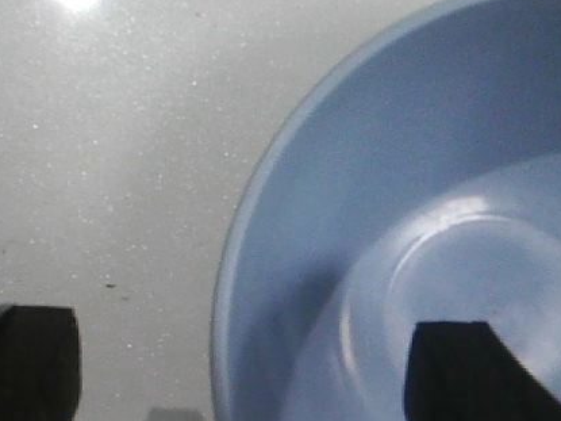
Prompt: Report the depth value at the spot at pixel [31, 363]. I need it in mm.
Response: Approximately 94 mm.

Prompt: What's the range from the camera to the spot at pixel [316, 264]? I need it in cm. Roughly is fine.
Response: Approximately 16 cm.

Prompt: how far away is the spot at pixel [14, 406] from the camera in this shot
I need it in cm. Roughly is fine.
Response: Approximately 8 cm.

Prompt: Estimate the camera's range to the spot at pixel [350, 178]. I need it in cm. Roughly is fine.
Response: Approximately 16 cm.

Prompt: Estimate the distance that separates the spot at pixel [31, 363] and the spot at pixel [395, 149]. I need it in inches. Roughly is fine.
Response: Approximately 4 in.

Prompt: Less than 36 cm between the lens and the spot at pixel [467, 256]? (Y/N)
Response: Y.

